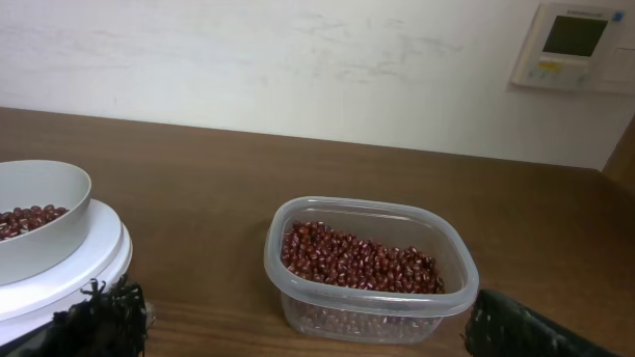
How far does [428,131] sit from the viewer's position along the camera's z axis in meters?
0.619

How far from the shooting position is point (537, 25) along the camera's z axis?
1.704 feet

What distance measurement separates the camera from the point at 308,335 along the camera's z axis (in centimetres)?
27.6

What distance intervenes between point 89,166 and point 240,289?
12.28 inches

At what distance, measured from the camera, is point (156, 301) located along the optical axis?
11.30 inches

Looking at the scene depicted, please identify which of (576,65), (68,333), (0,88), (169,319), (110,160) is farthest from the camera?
(0,88)

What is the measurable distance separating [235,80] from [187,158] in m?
0.163

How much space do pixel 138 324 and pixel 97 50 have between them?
2.048 feet

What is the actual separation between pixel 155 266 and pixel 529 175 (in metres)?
0.597

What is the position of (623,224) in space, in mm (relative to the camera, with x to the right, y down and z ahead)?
(434, 66, 482)

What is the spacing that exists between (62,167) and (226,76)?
332 mm

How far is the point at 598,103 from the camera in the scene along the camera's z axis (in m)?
0.587

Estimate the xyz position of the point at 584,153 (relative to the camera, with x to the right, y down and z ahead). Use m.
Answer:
(0.500, -0.048, 0.635)

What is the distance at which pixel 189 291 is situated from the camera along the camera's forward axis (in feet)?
0.987

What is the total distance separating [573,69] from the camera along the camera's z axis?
548 mm

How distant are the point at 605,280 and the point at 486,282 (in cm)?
14.3

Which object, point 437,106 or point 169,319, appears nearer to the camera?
point 169,319

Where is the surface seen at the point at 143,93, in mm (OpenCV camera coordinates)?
(-308, -150, 591)

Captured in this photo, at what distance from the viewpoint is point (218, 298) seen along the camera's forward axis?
0.977ft

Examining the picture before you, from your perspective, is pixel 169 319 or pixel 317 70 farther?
pixel 317 70

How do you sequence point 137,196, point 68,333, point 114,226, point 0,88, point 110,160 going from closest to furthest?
1. point 68,333
2. point 114,226
3. point 137,196
4. point 110,160
5. point 0,88

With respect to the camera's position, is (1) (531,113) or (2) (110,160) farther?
(1) (531,113)

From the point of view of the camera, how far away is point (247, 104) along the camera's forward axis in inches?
23.56
